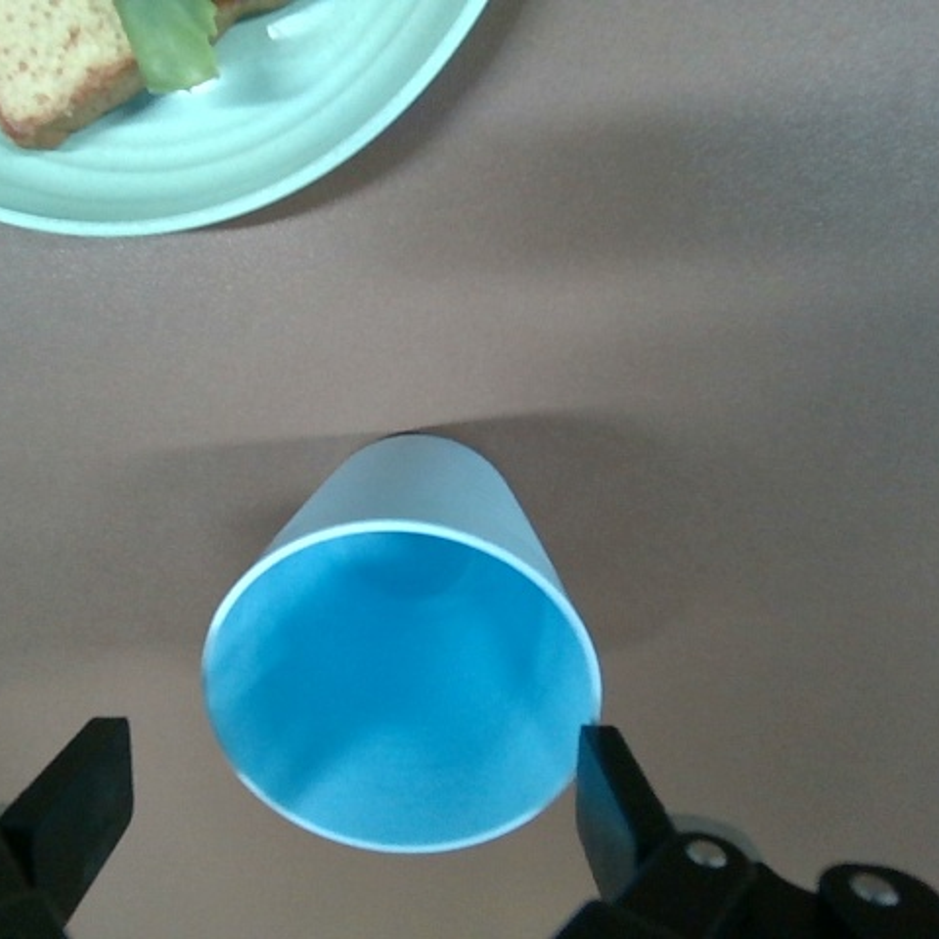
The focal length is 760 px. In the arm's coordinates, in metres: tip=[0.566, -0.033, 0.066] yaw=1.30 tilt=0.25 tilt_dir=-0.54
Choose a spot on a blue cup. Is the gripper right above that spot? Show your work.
Blue cup: at (402, 662)
Spot straight below the gripper: (372, 673)
Offset right in the picture ≈ 0.007 m
Offset up in the picture ≈ -0.004 m
Picture right, in the arm's axes = (cos(yaw), sin(yaw)) = (cos(1.30), sin(1.30)) = (0.267, 0.964)
Picture up, in the arm's axes = (-sin(yaw), cos(yaw)) = (-0.964, 0.267)
Move = offset right × picture right + offset up × picture up = 0.007 × (0.267, 0.964) + (-0.004) × (-0.964, 0.267) = (0.006, 0.006) m
Target = tip + move = (0.566, -0.033) + (0.006, 0.006) = (0.572, -0.027) m
Length of the move = √(0.006² + 0.006²) = 0.008 m
Lined up (within 0.02 m)? 0.008 < 0.02, so yes
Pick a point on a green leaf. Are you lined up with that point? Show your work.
Green leaf: at (175, 36)
Spot straight below the gripper: (372, 673)
Offset right in the picture ≈ -0.035 m
Offset up in the picture ≈ 0.147 m
Picture right, in the arm's axes = (cos(yaw), sin(yaw)) = (cos(1.30), sin(1.30)) = (0.267, 0.964)
Picture up, in the arm's axes = (-sin(yaw), cos(yaw)) = (-0.964, 0.267)
Move = offset right × picture right + offset up × picture up = -0.035 × (0.267, 0.964) + 0.147 × (-0.964, 0.267) = (-0.151, 0.006) m
Target = tip + move = (0.566, -0.033) + (-0.151, 0.006) = (0.415, -0.027) m
Length of the move = √((-0.151)² + 0.006²) = 0.151 m
Lined up (within 0.02 m)? 0.151 ≥ 0.02, so no
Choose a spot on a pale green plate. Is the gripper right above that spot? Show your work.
Pale green plate: at (145, 175)
Spot straight below the gripper: (372, 673)
Offset right in the picture ≈ -0.053 m
Offset up in the picture ≈ 0.122 m
Picture right, in the arm's axes = (cos(yaw), sin(yaw)) = (cos(1.30), sin(1.30)) = (0.267, 0.964)
Picture up, in the arm's axes = (-sin(yaw), cos(yaw)) = (-0.964, 0.267)
Move = offset right × picture right + offset up × picture up = -0.053 × (0.267, 0.964) + 0.122 × (-0.964, 0.267) = (-0.132, -0.019) m
Target = tip + move = (0.566, -0.033) + (-0.132, -0.019) = (0.434, -0.052) m
Length of the move = √((-0.132)² + (-0.019)²) = 0.133 m
Lined up (within 0.02 m)? 0.133 ≥ 0.02, so no
